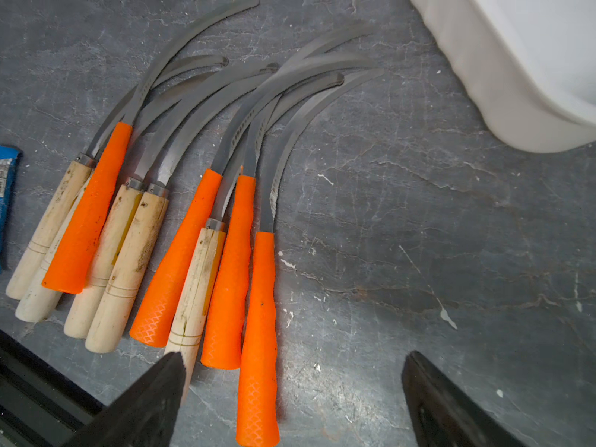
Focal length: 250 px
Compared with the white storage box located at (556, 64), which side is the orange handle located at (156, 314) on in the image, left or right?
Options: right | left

left

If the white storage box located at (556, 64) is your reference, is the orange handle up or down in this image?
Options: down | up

down

